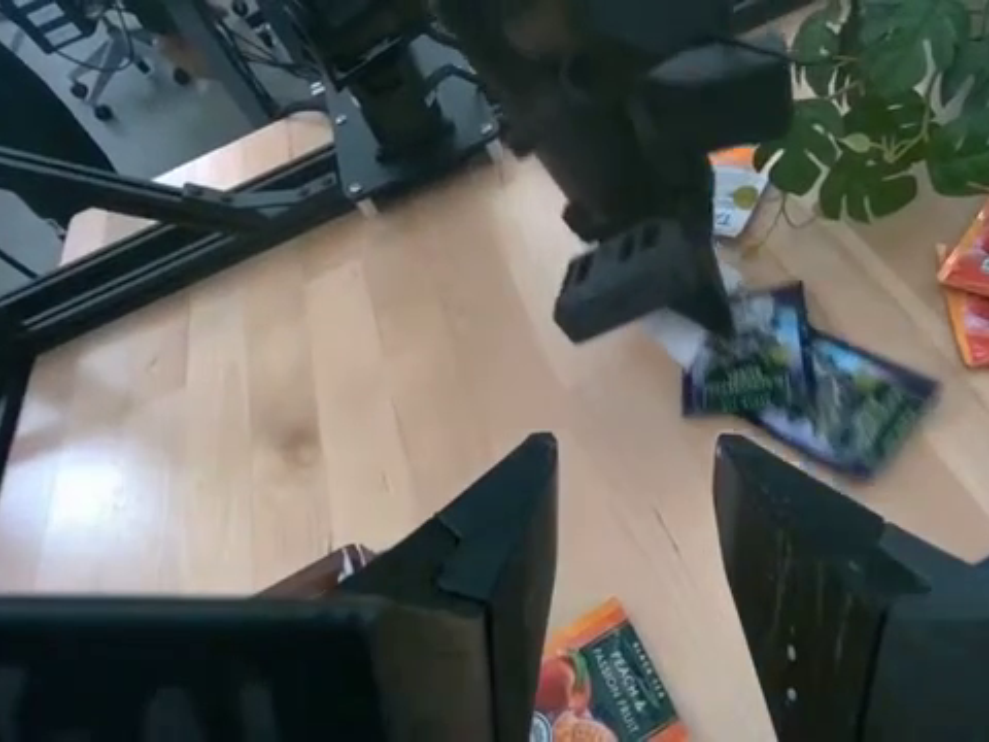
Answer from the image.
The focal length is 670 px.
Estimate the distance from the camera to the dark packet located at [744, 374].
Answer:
0.338 m
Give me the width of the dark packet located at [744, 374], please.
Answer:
0.053 m
